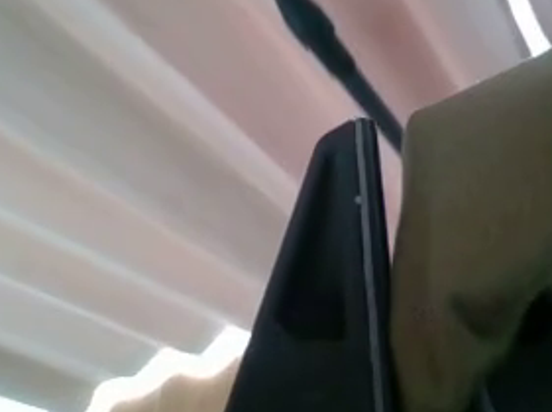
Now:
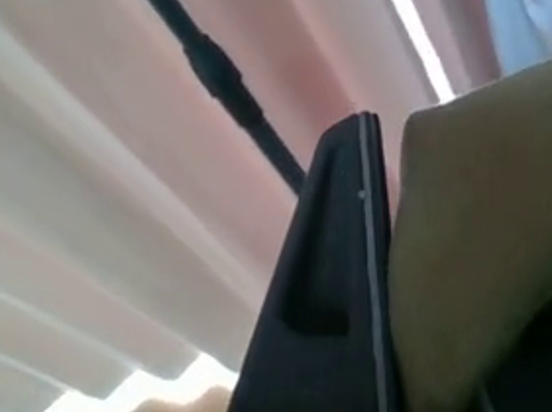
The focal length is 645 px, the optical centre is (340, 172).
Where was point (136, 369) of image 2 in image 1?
[228, 325]
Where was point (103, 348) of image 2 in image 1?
[193, 305]
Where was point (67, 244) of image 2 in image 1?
[160, 207]
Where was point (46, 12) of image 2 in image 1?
out of view
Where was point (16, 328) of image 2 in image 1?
[116, 290]
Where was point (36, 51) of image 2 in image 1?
[124, 19]
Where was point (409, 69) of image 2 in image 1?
[496, 9]
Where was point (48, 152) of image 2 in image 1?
[139, 118]
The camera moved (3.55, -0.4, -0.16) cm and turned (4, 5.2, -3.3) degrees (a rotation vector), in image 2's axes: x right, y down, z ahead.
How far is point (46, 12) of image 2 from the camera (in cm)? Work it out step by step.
Match in image 1: out of view, so can't triangulate
Estimated depth: about 63.3 cm
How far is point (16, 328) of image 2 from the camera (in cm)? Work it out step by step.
Match in image 1: (116, 290)
Lens distortion: small
Without the rotation = (116, 290) rotated by (-4, -5.2, 3.3) degrees = (36, 327)
Disparity in x = 36 - 16 = 20 px
Pixels from centre = 36 - 340 = -304 px
Depth = (focal length * move right - pixels from centre * move ahead) / disparity = (645 * 3.55 - (-304) * (-0.16)) / 20 = (2289.75 - 48.64) / 20 = 2241.11 / 20 = 112.1 cm
